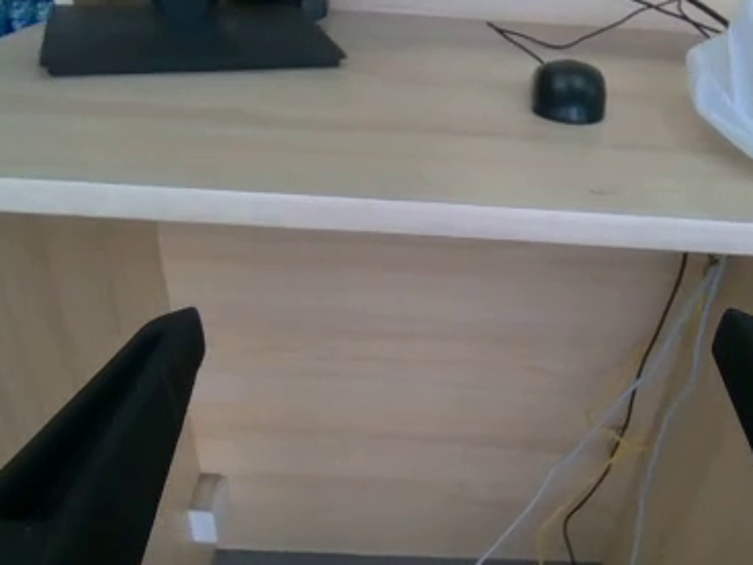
(1) Does the black mouse fit in 0.84 inches of space side to side?
Solution: no
